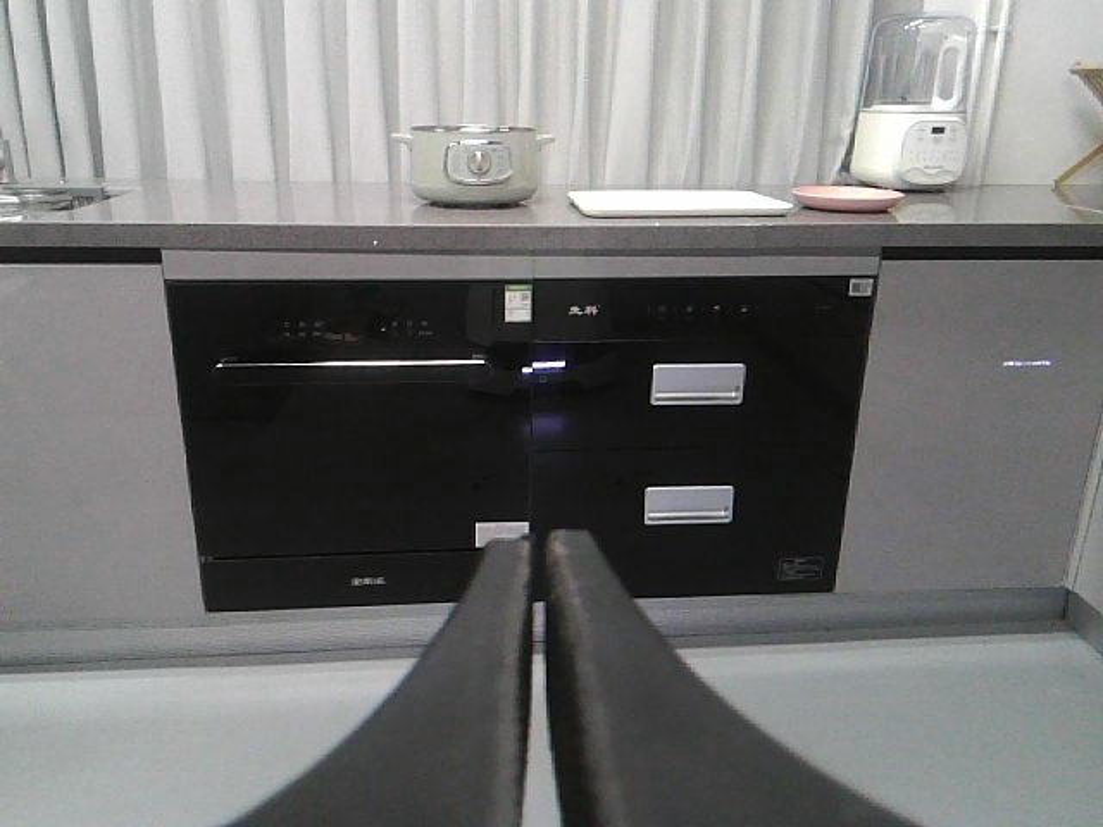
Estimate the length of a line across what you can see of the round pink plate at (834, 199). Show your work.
Physical size ≈ 17.6 cm
Edges: (797, 199), (900, 199)
Apparent size = 900 - 797 = 103 px
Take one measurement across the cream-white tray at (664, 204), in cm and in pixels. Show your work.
Physical size ≈ 39.9 cm
Edges: (571, 204), (793, 204)
Apparent size = 793 - 571 = 222 px
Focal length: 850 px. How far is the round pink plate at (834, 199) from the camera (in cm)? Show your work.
Distance = focal length * physical size / apparent size = 850 * 17.6 / 103 = 145.2 cm
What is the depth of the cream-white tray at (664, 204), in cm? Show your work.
Distance = focal length * physical size / apparent size = 850 * 39.9 / 222 = 152.8 cm
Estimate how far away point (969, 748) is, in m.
1.411
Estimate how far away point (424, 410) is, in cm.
146.3
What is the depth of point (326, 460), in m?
1.476
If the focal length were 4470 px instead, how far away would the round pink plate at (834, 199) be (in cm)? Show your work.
Distance = focal length * physical size / apparent size = 4470 * 17.6 / 103 = 763.8 cm
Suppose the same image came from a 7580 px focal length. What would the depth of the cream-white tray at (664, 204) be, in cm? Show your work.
Distance = focal length * physical size / apparent size = 7580 * 39.9 / 222 = 1362.4 cm
